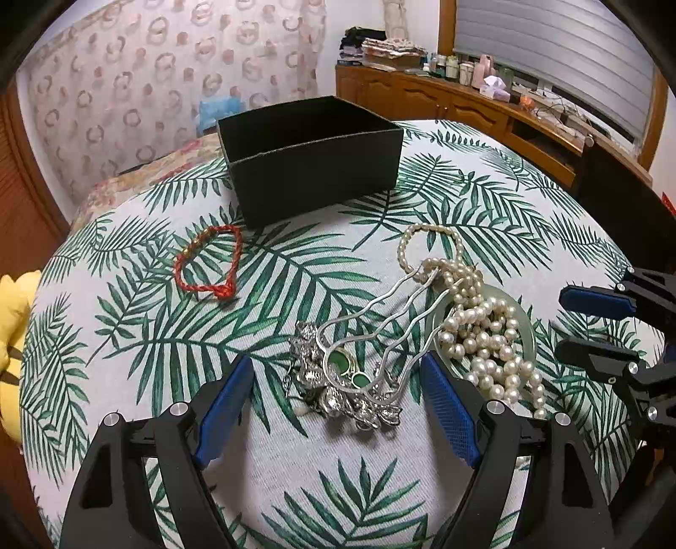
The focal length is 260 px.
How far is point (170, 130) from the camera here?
52.67 inches

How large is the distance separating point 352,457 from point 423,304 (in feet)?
0.294

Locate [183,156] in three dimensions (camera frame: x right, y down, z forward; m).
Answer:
(-0.719, -0.611, 0.946)

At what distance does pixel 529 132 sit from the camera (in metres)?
0.805

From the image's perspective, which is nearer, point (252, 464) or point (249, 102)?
point (252, 464)

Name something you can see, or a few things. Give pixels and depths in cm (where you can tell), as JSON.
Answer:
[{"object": "red cord bracelet", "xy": [209, 264]}, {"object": "wooden sideboard", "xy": [465, 106], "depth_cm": 95.7}, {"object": "open black box", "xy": [313, 169], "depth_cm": 16.0}, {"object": "pale jade bangle", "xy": [528, 334]}, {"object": "leaf-print tablecloth", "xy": [127, 338], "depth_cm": 12.6}, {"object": "ornate silver hair comb", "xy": [342, 380], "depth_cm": 10.7}]

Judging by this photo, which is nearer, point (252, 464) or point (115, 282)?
point (252, 464)

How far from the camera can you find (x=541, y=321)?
13.3 cm

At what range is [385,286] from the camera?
15.0 cm

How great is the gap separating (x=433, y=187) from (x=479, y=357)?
0.162m

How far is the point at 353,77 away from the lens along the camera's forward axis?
149.8 centimetres

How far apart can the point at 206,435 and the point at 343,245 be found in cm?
13.6

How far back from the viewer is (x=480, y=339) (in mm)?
118

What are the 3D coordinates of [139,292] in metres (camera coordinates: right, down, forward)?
(-0.142, 0.004, 0.147)

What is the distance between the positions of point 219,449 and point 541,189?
383 mm

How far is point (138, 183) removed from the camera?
0.849 m

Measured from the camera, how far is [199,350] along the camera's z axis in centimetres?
12.5

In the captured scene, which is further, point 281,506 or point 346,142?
point 346,142
